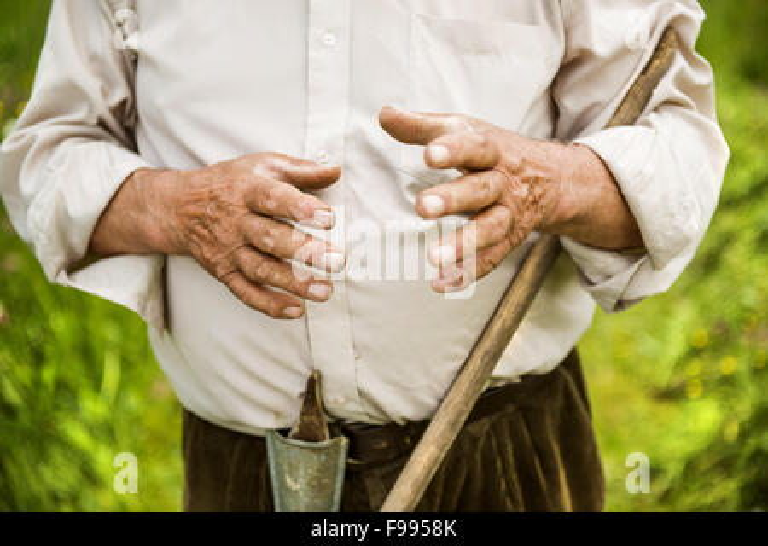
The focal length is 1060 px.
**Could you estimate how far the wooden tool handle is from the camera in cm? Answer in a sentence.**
From the viewpoint of this photo, the wooden tool handle is 89.8 centimeters away.

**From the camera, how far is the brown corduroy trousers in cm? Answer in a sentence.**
Measured from the camera, the brown corduroy trousers is 99.8 centimeters away.

